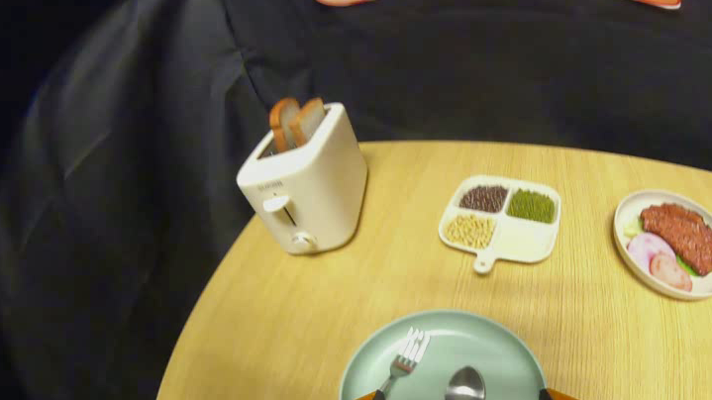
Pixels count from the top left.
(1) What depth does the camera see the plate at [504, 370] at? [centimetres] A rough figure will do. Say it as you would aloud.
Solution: Twenty-five centimetres
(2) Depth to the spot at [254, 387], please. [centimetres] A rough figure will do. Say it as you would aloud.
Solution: Thirty-four centimetres
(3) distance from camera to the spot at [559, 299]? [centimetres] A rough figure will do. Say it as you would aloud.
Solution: Thirty centimetres
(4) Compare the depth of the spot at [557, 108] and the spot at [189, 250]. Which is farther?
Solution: The spot at [189, 250]
